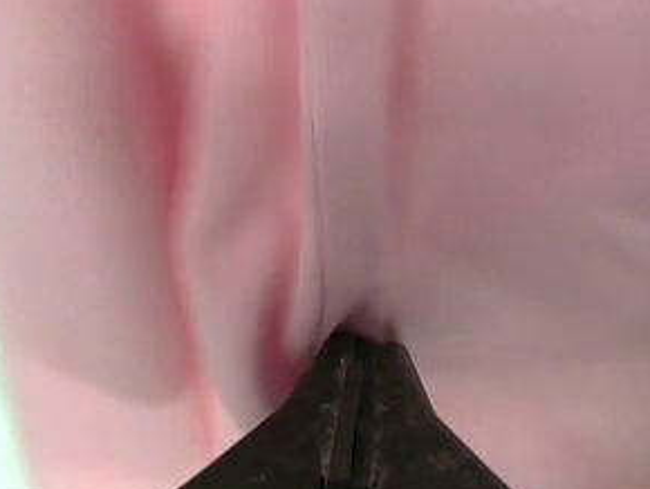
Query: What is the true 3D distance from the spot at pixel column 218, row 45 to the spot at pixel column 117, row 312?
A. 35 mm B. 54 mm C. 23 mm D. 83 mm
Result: B
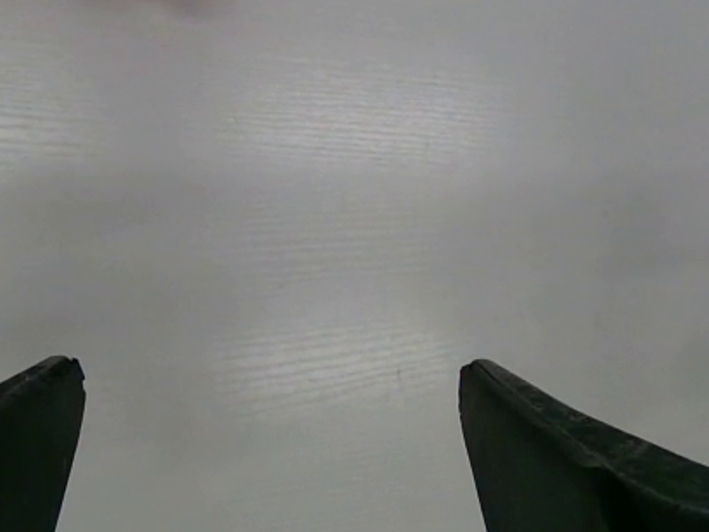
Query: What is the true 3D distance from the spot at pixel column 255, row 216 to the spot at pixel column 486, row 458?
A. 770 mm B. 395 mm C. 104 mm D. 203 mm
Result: D
